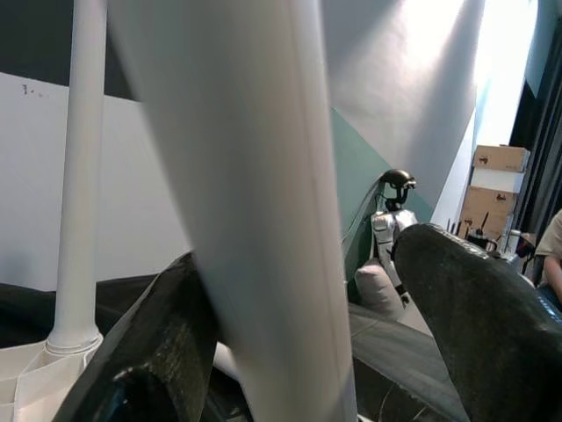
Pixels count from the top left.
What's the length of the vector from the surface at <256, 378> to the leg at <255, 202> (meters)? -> 0.043 m
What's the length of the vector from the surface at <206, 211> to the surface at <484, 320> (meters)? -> 0.055 m
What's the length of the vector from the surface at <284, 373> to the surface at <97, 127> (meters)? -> 0.325 m
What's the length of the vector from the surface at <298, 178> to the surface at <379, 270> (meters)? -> 1.002 m
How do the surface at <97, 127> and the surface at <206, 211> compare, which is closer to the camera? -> the surface at <206, 211>
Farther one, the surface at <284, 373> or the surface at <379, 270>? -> the surface at <379, 270>
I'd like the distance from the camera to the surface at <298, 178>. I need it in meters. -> 0.063 m
